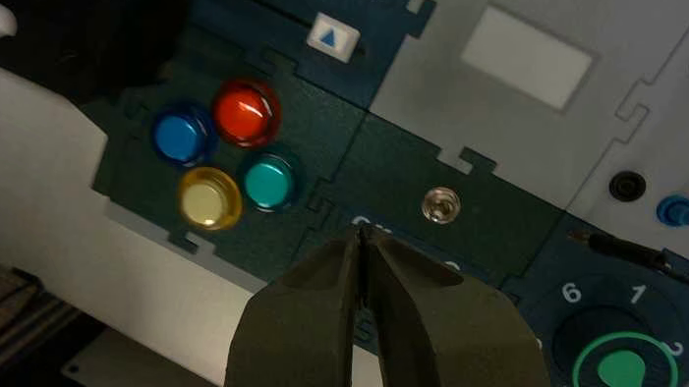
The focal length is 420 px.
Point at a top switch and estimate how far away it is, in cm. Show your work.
Position in the image: (441, 206)
Endpoints: (424, 198), (460, 212)
Apparent size = sqrt((460 - 424)**2 + (212 - 198)**2) = 39 px
Actual size ~ 1.8 cm
Distance from the camera = focal length * actual size / apparent size = 420 * 1.8 / 39 = 19.4 cm
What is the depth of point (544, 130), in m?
0.185
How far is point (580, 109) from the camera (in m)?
0.181
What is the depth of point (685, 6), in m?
0.168
